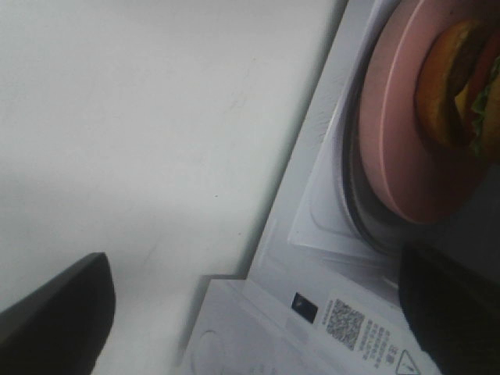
<question>If you swept your gaze across the photo from one side edge to the other, which edge, left or right, should you start from to reach the pink plate at pixel x=423, y=180 as late as possible?</question>
<answer>left</answer>
<question>Which way should the gripper drift, right or left, to bump into the burger?</question>
<answer>right</answer>
<question>Could the gripper sweep through the whole left half of the photo and hit the burger?</question>
<answer>no</answer>
